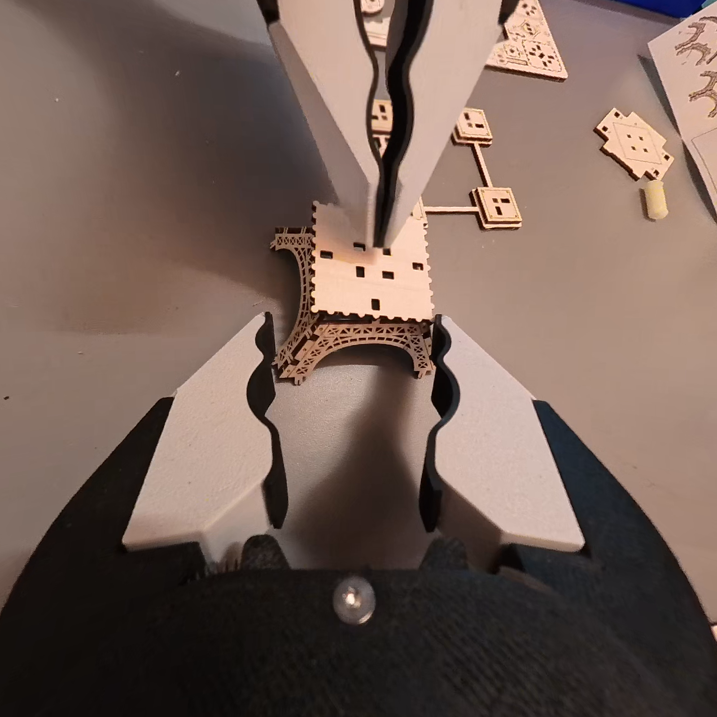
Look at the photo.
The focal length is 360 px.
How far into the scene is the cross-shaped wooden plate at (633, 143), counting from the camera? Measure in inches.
Approx. 9.9in.
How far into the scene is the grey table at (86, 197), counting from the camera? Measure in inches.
Approx. 5.8in.
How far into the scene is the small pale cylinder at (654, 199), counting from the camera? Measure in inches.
Approx. 9.1in.
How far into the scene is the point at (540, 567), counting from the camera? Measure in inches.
Approx. 2.3in.
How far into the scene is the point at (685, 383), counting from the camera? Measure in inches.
Approx. 7.9in.
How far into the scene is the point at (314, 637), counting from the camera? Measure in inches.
Approx. 1.9in.
